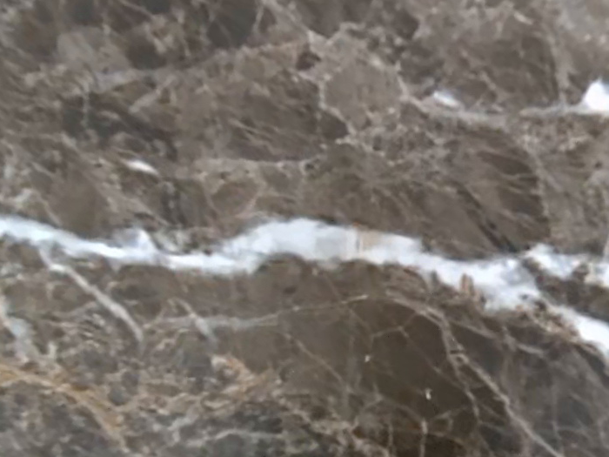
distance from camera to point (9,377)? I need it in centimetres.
That's 12.8 centimetres.
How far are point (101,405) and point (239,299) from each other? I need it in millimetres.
About 34 millimetres apart.
